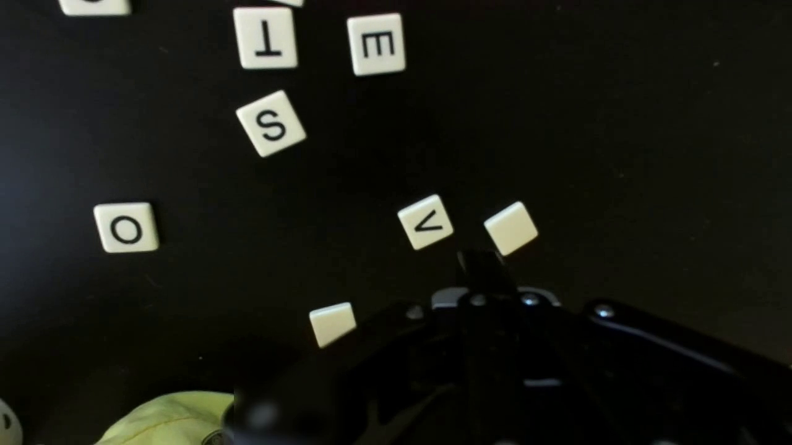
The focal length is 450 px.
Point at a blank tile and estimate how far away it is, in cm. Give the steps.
Pixel: (510, 226)
Edge pixels: (493, 239), (530, 217)
Size in pixels = √((530 - 493)² + (239 - 217)²) = 43 px
Actual size ≈ 1.9 cm
Distance = focal length × actual size / size in pixels = 450 × 1.9 / 43 = 19.9 cm
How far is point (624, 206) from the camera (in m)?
0.21
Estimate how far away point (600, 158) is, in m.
0.20
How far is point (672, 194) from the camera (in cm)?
21.1
